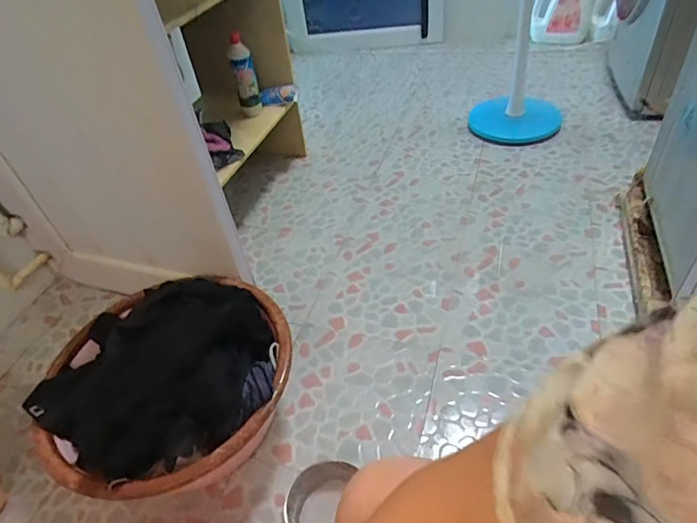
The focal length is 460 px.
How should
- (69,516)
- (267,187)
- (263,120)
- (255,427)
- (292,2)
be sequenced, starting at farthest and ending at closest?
(292,2), (267,187), (263,120), (69,516), (255,427)

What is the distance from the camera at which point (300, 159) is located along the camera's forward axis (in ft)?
4.722

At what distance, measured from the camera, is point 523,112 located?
1.574 metres

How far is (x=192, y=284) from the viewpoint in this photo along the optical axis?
793 mm

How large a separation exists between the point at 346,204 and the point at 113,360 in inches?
29.22

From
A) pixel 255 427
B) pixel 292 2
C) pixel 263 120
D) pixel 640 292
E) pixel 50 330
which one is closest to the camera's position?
pixel 255 427

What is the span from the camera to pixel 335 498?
0.712 m

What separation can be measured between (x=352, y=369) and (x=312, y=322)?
15.5cm

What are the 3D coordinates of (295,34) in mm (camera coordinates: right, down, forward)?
(-217, -927, 1889)

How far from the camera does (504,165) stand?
1362 millimetres

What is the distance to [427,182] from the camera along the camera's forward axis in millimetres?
1329

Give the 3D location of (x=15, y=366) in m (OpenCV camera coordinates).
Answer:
(-0.719, 0.226, 1.000)

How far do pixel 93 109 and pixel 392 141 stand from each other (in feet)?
3.060

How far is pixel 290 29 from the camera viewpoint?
188.7 centimetres

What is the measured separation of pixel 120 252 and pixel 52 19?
48.7 cm

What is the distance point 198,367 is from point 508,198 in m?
0.935

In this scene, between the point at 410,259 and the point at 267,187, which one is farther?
the point at 267,187

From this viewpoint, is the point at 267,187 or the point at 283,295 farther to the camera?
the point at 267,187

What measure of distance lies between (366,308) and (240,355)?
35.4cm

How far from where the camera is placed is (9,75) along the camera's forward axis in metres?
0.781

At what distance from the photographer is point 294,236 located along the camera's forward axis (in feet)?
3.949

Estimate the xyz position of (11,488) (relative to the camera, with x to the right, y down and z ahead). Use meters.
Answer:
(-0.583, 0.393, 0.803)

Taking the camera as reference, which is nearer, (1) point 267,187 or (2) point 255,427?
(2) point 255,427
